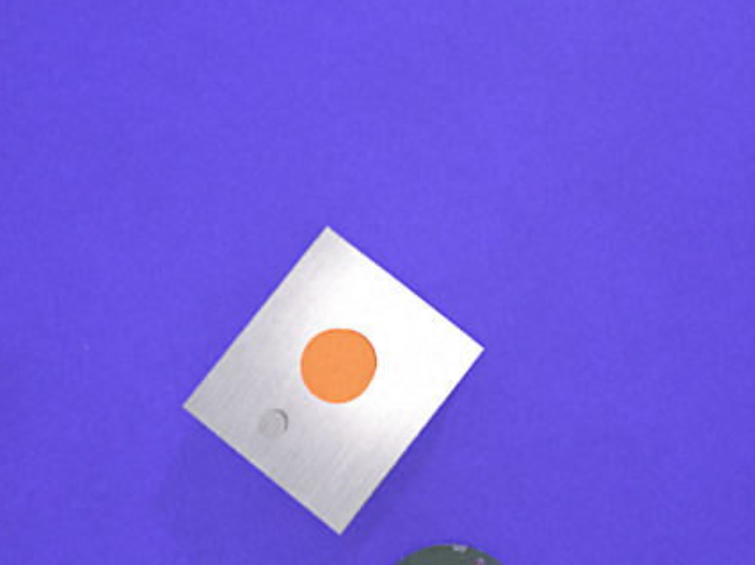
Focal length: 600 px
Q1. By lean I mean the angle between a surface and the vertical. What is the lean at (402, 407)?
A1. 90 degrees

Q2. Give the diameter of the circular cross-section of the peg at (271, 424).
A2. 1.1 centimetres

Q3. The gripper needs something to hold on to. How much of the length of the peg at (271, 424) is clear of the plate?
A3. 0.6 centimetres

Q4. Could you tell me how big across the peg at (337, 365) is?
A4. 2.8 centimetres

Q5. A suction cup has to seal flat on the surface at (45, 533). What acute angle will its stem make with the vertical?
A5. 0 degrees

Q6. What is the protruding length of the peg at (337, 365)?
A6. 2.3 centimetres

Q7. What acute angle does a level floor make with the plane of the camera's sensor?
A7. 5 degrees

